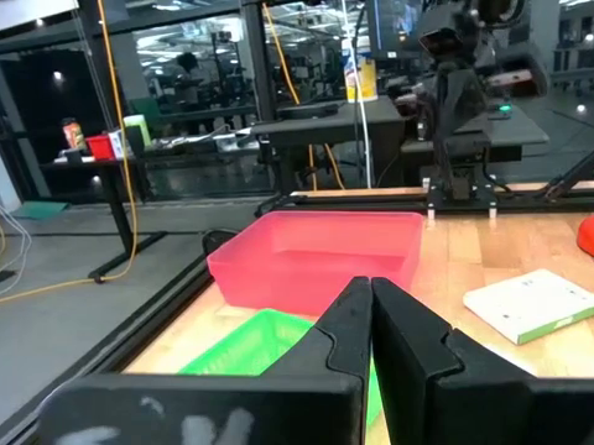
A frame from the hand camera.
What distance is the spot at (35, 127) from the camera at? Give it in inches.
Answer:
159 inches
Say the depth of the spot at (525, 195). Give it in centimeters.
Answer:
68 centimeters
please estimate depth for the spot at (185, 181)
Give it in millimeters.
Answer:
3863 millimeters
